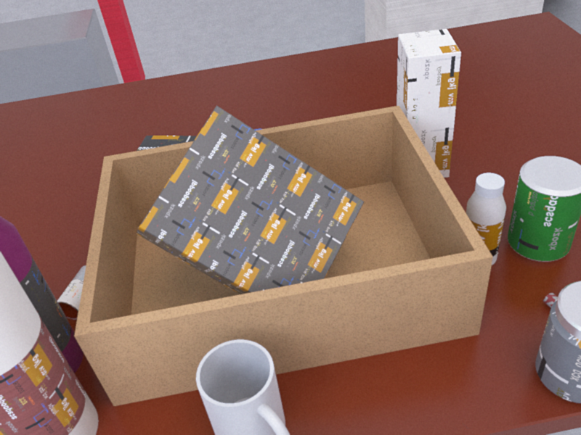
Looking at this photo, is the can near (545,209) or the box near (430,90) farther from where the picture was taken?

the box

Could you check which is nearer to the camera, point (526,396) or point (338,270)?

point (526,396)

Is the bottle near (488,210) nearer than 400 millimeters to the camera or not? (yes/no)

no

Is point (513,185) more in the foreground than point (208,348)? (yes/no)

no

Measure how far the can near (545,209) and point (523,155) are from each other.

roughly 243 millimeters

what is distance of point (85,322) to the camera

roughly 539 millimeters

